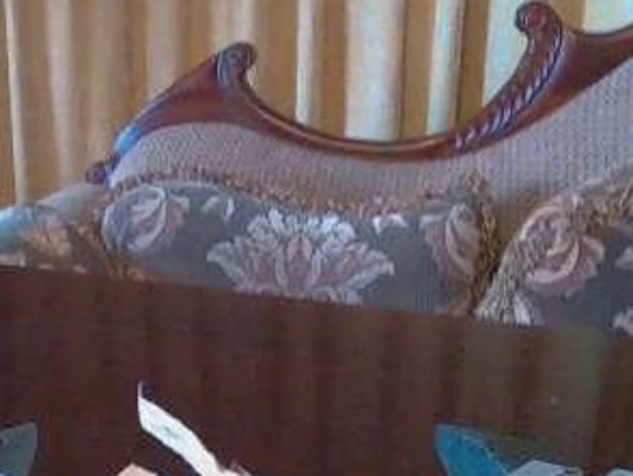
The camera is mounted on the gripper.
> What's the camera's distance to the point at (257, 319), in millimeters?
499 mm.
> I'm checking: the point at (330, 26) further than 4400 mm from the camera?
No.
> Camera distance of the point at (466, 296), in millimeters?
The camera is 1445 mm from the point at (466, 296).
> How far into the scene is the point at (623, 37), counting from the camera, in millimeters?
About 1571 mm from the camera.
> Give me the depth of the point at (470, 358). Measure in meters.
The depth is 0.46 m.
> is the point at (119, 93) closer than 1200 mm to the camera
No.
